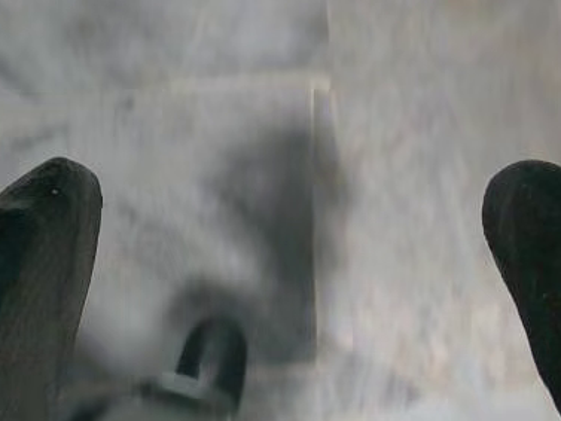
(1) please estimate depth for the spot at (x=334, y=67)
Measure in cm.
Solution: 66.2 cm.
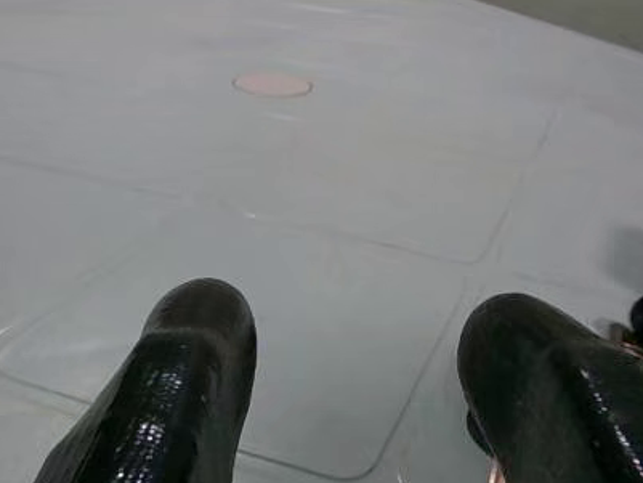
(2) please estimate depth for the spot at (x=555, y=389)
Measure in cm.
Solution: 7.2 cm.
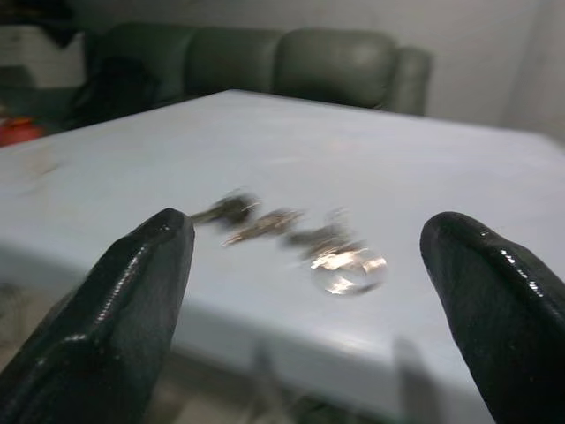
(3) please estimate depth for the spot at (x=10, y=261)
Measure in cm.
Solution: 23.9 cm.
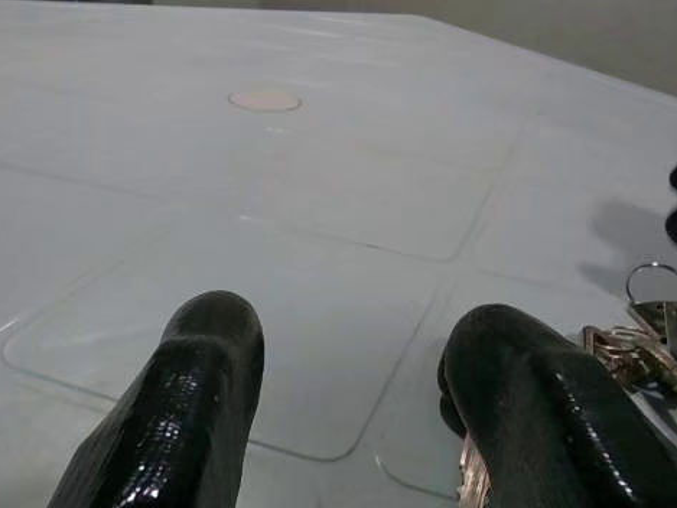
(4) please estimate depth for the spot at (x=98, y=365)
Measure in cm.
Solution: 15.3 cm.
